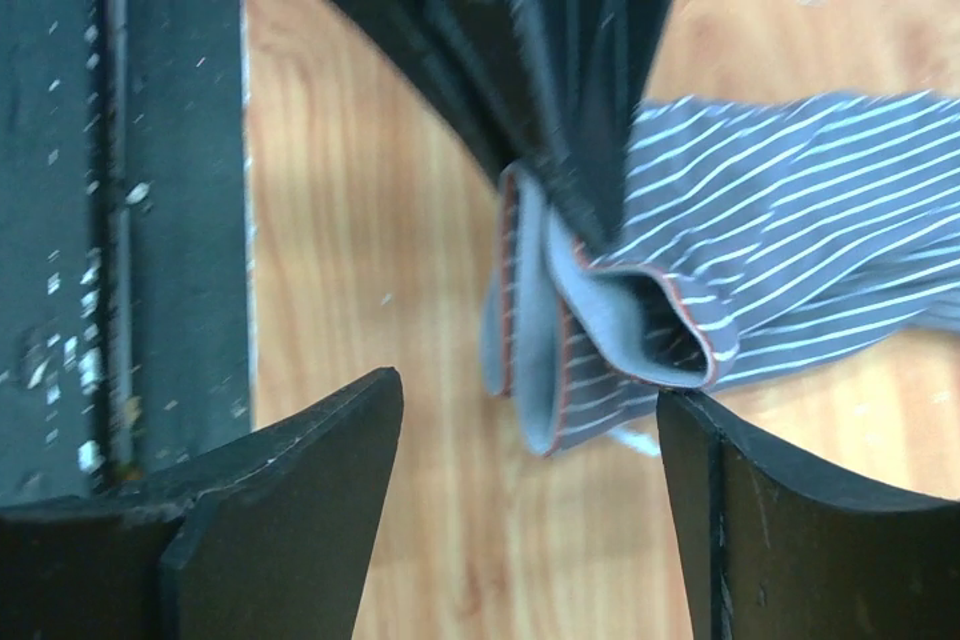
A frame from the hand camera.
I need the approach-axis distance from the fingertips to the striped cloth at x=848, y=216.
approx. 6.6 cm
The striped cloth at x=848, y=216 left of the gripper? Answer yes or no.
no
